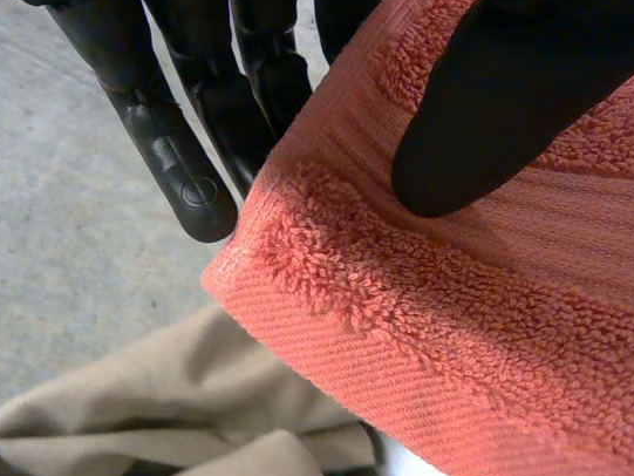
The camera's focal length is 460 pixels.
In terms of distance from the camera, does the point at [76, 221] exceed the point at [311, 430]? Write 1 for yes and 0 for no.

1

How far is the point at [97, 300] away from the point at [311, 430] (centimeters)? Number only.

42.3

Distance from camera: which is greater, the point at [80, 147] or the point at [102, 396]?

point at [80, 147]

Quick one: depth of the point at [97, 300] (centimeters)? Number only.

54.0

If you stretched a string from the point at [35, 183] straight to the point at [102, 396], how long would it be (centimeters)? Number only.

44.7

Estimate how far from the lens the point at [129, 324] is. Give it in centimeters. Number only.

55.3

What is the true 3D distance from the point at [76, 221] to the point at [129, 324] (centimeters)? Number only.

13.4

